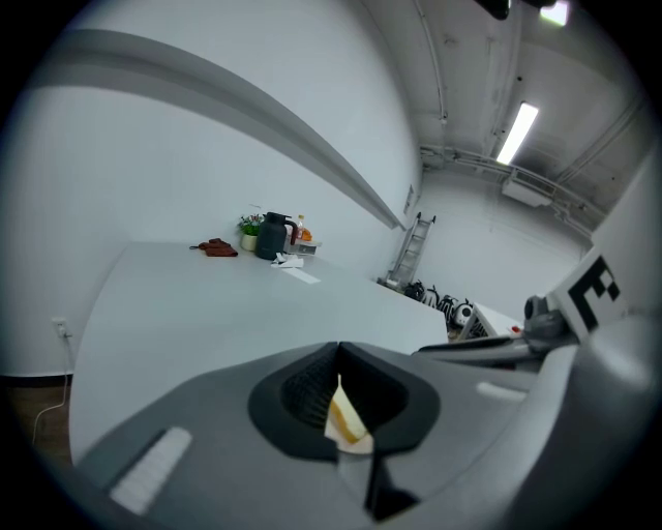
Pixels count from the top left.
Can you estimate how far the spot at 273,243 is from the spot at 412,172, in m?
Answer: Estimated: 2.743m.
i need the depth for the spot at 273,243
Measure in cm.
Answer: Roughly 65.9cm from the viewpoint.
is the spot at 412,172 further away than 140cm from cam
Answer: Yes
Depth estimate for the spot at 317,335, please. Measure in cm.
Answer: The camera is 29.6cm from the spot at 317,335.
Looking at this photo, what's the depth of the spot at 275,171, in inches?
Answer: Estimated at 30.0in.
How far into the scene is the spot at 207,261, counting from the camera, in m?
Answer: That's 0.454m.
